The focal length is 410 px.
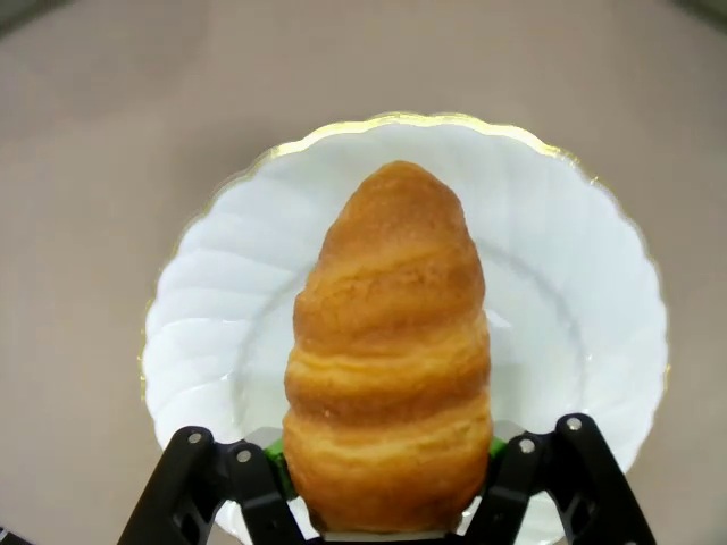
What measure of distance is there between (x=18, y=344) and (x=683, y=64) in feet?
1.17

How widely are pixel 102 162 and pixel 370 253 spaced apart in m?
0.12

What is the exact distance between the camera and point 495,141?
12.0 cm

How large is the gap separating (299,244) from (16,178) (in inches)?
6.02

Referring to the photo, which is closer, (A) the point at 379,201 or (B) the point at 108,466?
(A) the point at 379,201

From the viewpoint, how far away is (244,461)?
3.90 inches

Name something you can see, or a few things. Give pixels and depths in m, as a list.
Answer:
- bread (389,361): 0.095 m
- white plate (568,285): 0.134 m

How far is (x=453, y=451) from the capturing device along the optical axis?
0.299 feet

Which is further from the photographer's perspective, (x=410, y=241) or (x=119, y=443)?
(x=119, y=443)

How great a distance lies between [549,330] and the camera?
0.14 meters

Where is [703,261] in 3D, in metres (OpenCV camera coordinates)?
(0.155, -0.009, 0.141)

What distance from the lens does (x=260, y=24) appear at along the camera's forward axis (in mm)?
126

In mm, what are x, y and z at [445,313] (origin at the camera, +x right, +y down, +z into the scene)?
(20, 8, 97)

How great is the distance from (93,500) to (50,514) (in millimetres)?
79

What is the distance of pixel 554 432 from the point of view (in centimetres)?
10.3

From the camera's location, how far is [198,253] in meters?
0.14

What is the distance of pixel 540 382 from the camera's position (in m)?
0.15

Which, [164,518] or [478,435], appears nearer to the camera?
[164,518]
